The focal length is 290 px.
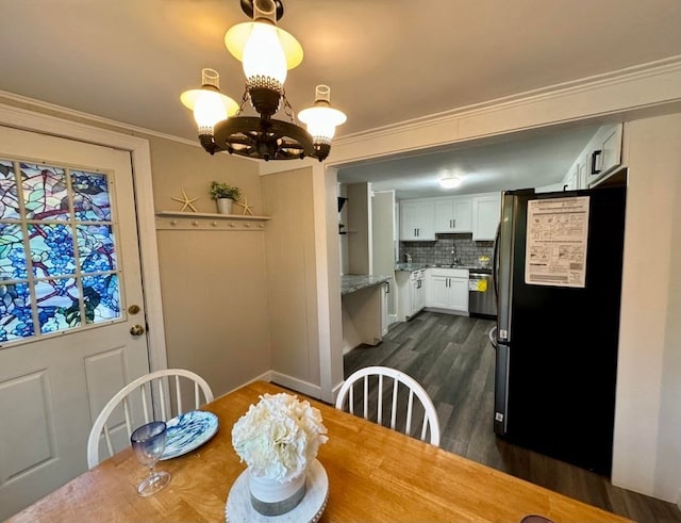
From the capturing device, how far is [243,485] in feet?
2.76

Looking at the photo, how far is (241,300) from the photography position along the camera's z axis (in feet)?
8.43

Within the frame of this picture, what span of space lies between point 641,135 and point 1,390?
137 inches

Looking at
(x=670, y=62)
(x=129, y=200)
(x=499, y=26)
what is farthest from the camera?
(x=129, y=200)

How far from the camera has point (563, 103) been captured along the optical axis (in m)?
1.49

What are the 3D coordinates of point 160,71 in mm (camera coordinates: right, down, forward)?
(-808, -849, 1292)

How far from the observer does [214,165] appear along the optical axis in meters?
2.34

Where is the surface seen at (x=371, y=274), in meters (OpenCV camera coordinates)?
(0.44, 0.18, 4.04)

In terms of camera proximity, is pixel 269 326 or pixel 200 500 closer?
pixel 200 500

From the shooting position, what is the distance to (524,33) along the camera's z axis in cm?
108

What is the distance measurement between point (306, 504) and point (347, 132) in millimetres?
2057

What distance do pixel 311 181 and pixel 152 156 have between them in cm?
113

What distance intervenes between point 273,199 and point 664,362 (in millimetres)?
2785

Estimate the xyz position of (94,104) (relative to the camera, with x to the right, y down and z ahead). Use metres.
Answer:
(-1.35, -0.86, 1.58)

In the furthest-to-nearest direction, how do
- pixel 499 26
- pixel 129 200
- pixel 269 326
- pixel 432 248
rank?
pixel 432 248 > pixel 269 326 > pixel 129 200 > pixel 499 26

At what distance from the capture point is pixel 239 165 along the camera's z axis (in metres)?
2.52

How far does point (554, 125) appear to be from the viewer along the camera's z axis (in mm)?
1542

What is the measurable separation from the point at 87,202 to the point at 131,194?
0.24 metres

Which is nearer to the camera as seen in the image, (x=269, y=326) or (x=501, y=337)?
(x=501, y=337)

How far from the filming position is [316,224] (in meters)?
2.40

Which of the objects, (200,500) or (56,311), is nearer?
(200,500)

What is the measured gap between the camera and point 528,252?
184 cm

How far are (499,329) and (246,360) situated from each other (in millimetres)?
2110
